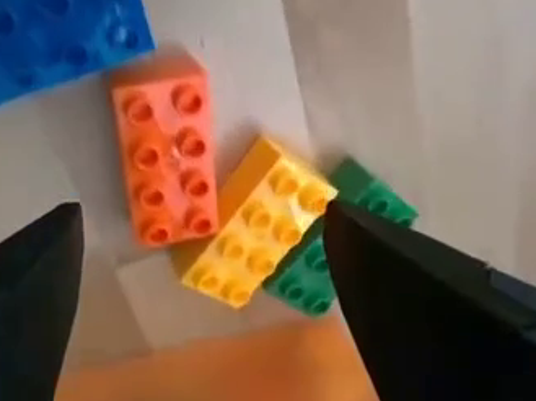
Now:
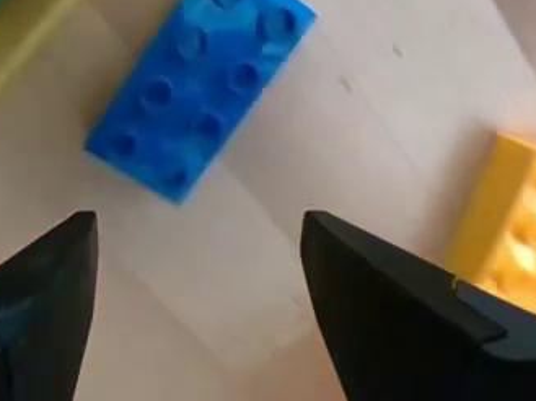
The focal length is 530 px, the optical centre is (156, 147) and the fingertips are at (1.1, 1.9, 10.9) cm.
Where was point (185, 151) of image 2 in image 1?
out of view
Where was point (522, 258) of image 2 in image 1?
[243, 233]
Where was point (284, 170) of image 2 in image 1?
[83, 124]
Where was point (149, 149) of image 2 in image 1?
out of view
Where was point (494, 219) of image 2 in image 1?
[234, 199]
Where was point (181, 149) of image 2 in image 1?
out of view
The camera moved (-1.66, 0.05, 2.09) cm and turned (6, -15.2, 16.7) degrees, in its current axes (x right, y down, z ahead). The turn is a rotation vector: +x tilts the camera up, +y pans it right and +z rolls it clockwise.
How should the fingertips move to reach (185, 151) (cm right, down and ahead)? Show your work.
In image 1: out of view, so can't triangulate
Depth by eye ≈ 14.3 cm
Right of the camera = (x − centre x) × depth / focal length = (185 − 156) × 14.3 / 530 = 0.8 cm
Down from the camera = (y − centre y) × depth / focal length = (151 − 147) × 14.3 / 530 = 0.1 cm
From the fingertips = (right, down, depth) − fingertips = (0.8, 0.1, 14.3) − (1.1, 1.9, 10.9) = (-0.3, -1.8, 3.4) cm
Is that point where the fingertips would close? no
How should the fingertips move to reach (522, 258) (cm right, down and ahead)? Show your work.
In image 1: (243, 233)
Lens distortion: small
With the camera's turn undone = (243, 233) rotated by (-6, 15.2, -16.7) degrees = (433, 247)
Shift in x = 433 − 522 = -89 px
Pixels from centre = 433 − 156 = 277 px
Depth = (focal length × move right − pixels from centre × move ahead) / shift = (530 × (-1.66) − 277 × 2.09) / (-89) = (-879.8 − 578.93) / (-89) = -1458.73 / (-89) = 16.4 cm
Right of the camera ≈ 11.5 cm
Down from the camera ≈ 3.5 cm
From the fingertips = (right, down, depth) − fingertips = (11.5, 3.5, 16.4) − (1.1, 1.9, 10.9) = (10.4, 1.6, 5.5) cm
Is that point where the fingertips would close? no
